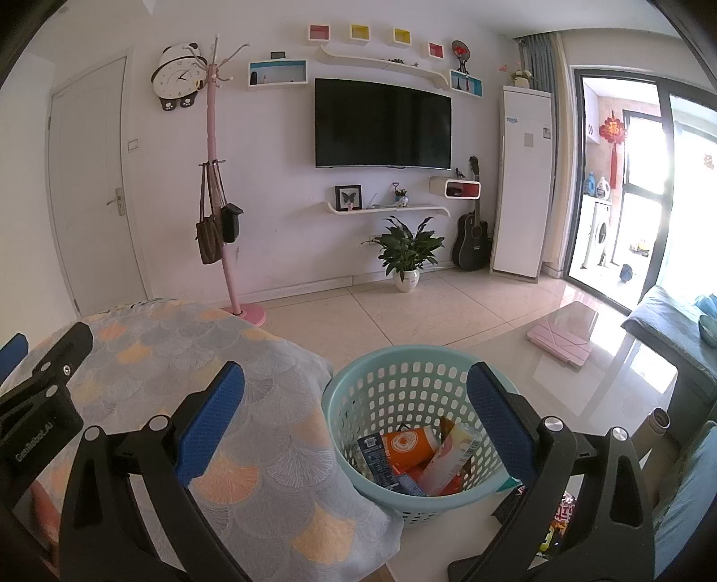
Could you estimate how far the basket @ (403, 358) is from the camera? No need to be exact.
Its depth is about 41 centimetres.
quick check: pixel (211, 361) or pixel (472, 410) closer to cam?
Pixel (211, 361) is in front.
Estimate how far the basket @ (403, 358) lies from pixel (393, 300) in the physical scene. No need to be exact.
Straight line: 146 centimetres.
